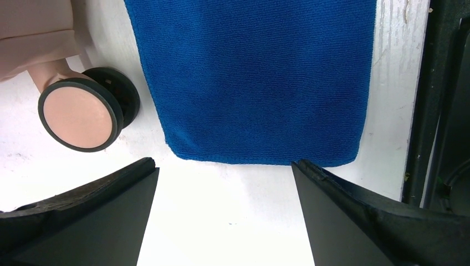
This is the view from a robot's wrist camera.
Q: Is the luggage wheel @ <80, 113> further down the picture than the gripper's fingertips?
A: no
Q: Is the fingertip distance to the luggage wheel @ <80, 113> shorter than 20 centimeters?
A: yes
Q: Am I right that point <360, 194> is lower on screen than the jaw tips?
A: yes
